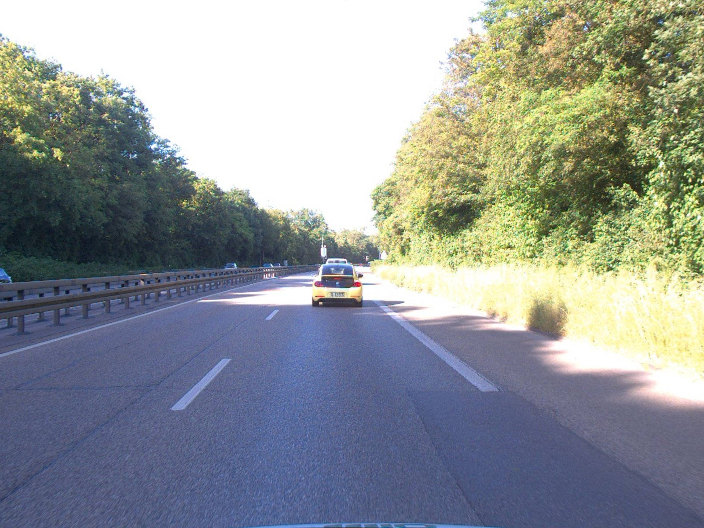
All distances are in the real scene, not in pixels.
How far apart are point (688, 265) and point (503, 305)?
5038 mm

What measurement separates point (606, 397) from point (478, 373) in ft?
6.74

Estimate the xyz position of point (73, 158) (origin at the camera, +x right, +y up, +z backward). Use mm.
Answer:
(-25676, 9294, -65050)

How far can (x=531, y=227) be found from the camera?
30.1 m

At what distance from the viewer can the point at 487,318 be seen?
20188 millimetres

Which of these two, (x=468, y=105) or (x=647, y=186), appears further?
(x=468, y=105)

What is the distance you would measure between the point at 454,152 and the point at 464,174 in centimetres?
281

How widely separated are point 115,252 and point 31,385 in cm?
6929

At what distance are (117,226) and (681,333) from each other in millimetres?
64247

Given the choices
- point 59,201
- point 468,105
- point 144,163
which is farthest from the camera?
point 144,163

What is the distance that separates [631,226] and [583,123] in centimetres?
329

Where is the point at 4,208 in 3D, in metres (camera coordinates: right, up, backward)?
(-24.27, 3.66, -49.26)

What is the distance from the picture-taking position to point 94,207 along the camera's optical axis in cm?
6070

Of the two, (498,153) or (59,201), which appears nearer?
(498,153)

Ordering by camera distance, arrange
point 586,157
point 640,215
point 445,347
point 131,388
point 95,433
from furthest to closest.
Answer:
point 586,157 > point 640,215 > point 445,347 > point 131,388 > point 95,433

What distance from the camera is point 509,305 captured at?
1994 cm

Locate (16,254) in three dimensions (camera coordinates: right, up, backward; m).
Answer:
(-24.94, 0.71, -52.40)

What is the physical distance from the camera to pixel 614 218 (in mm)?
21489

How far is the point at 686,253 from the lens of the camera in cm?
1672

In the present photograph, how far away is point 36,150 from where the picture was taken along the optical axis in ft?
164

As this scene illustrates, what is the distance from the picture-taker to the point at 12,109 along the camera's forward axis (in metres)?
53.5

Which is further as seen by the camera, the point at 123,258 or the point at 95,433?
the point at 123,258

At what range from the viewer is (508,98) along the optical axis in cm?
2863
